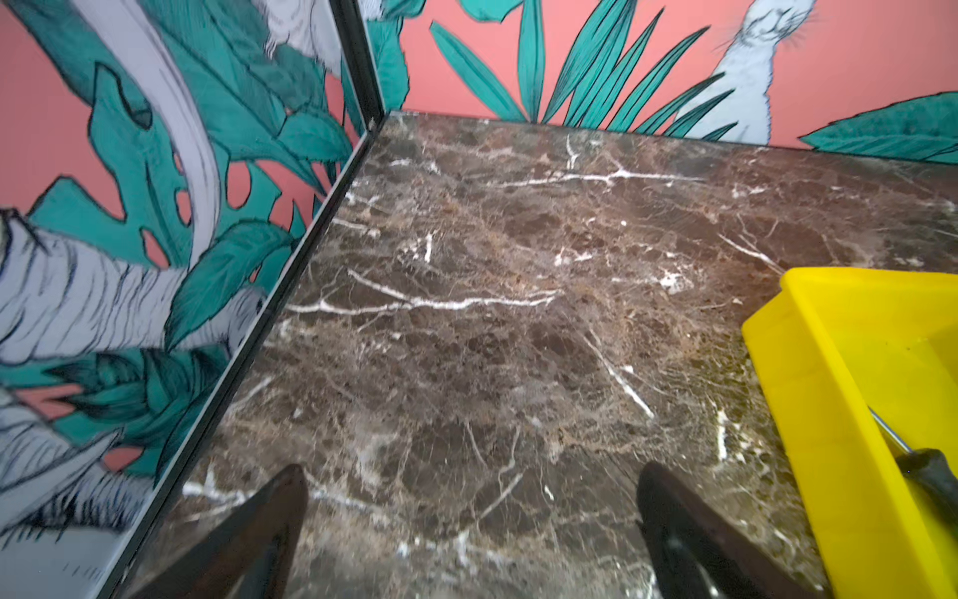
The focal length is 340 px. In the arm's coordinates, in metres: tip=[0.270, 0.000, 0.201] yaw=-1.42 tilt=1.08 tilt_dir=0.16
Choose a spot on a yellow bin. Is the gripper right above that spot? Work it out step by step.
Yellow bin: pixel (853, 340)
Going straight down, the gripper lands at: (476, 521)
Gap right in the picture ≈ 0.347 m
Gap up in the picture ≈ 0.129 m
Picture right, in the arm's axes = (cos(yaw), sin(yaw)) = (cos(-1.42), sin(-1.42)) = (0.150, -0.989)
Picture up, in the arm's axes = (-sin(yaw), cos(yaw)) = (0.989, 0.150)
Move = gap right × picture right + gap up × picture up = 0.347 × (0.150, -0.989) + 0.129 × (0.989, 0.150) = (0.180, -0.324) m
New position = tip + move = (0.270, 0.000) + (0.180, -0.324) = (0.450, -0.324) m
Distance to move = √(0.180² + (-0.324)²) = 0.371 m
Lined up (within 0.02 m)? 0.371 ≥ 0.02, so no
